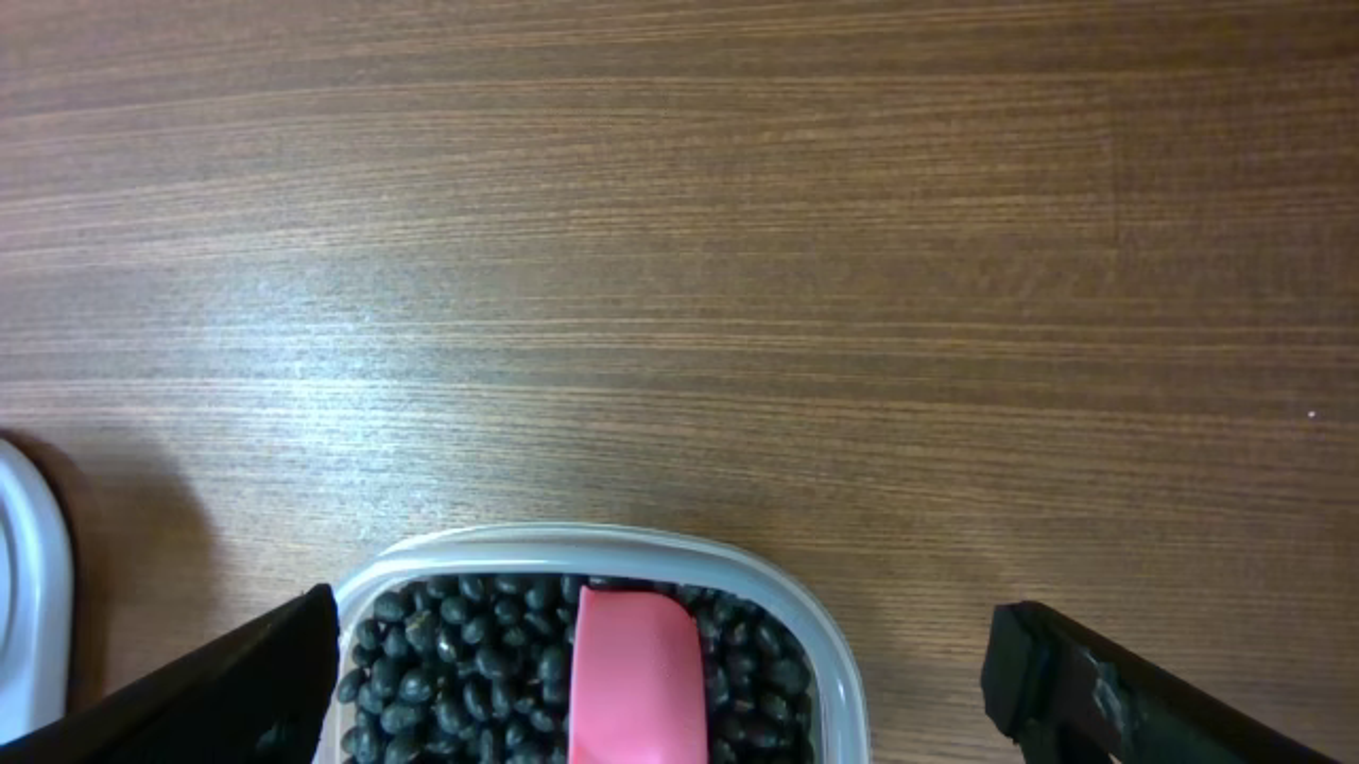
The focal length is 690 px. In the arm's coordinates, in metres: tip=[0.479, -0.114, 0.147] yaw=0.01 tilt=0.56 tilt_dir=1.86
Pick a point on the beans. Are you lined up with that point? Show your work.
Beans: pixel (449, 646)
Going straight down, the gripper lands at: (730, 549)
Offset right in the picture ≈ -0.081 m
Offset up in the picture ≈ -0.031 m
Picture right, in the arm's axes = (cos(yaw), sin(yaw)) = (cos(0.01), sin(0.01)) = (1.000, 0.010)
Picture up, in the arm's axes = (-sin(yaw), cos(yaw)) = (-0.010, 1.000)
Move = offset right × picture right + offset up × picture up = -0.081 × (1.000, 0.010) + (-0.031) × (-0.010, 1.000) = (-0.081, -0.032) m
Goal = tip + move = (0.479, -0.114) + (-0.081, -0.032) = (0.398, -0.146) m
Length of the move = √((-0.081)² + (-0.032)²) = 0.087 m
Lined up (within 0.02 m)? 0.087 ≥ 0.02, so no
